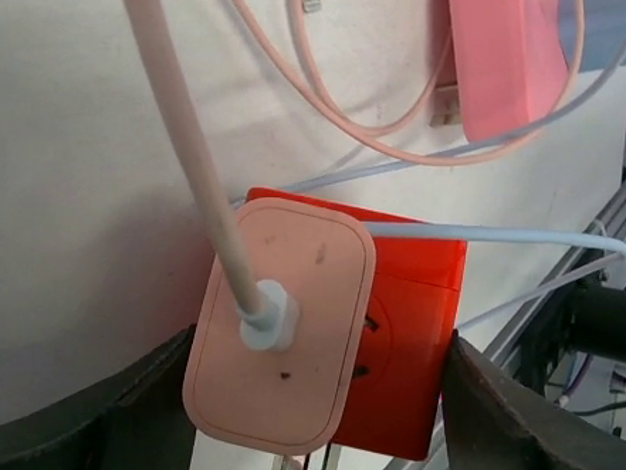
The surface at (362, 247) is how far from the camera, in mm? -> Approximately 113 mm.
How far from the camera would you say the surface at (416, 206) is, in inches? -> I'd estimate 10.7 in.
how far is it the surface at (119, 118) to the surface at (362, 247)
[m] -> The distance is about 0.077 m.
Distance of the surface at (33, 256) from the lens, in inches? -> Looks like 5.4 in.
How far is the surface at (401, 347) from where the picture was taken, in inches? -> The surface at (401, 347) sits about 5.0 in away.
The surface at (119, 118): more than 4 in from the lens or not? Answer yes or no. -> Yes.
